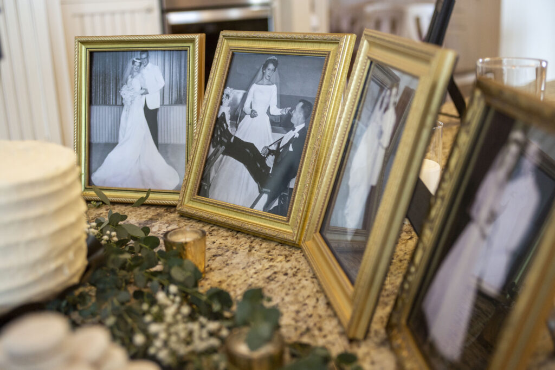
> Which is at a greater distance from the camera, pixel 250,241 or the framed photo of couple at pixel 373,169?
Pixel 250,241 lies farther out.
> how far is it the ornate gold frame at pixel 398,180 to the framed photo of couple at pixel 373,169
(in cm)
About 8.2 cm.
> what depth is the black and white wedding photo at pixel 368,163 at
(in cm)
The camera is 73.9 cm from the black and white wedding photo at pixel 368,163.
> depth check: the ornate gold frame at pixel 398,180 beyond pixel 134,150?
no
